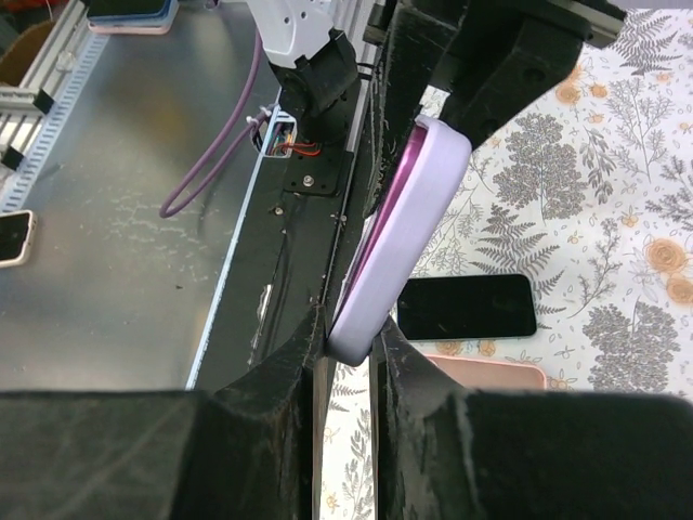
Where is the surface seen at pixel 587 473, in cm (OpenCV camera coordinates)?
(1.7, 1.5, 3.0)

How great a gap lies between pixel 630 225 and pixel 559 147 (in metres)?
0.13

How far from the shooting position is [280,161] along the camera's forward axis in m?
0.57

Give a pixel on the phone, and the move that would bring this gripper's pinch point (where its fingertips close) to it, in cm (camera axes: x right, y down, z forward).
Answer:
(381,233), offset (1.0, -2.8, -3.6)

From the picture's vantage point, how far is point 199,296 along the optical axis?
511 millimetres

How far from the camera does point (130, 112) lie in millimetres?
644

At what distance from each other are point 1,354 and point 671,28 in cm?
96.6

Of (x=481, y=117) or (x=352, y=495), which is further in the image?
(x=352, y=495)

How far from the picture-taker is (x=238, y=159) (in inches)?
22.86

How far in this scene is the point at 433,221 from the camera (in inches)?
4.41

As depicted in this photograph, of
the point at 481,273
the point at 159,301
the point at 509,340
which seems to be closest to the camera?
the point at 509,340

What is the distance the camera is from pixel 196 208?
560mm

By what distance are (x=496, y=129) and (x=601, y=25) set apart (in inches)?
1.90

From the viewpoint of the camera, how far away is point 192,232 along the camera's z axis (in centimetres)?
54.7

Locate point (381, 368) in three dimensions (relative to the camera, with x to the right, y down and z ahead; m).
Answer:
(0.007, 0.022, 0.091)

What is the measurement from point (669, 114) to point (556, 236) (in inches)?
8.93

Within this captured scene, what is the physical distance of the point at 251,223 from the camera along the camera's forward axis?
0.54m

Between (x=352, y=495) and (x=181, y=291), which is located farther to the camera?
(x=181, y=291)
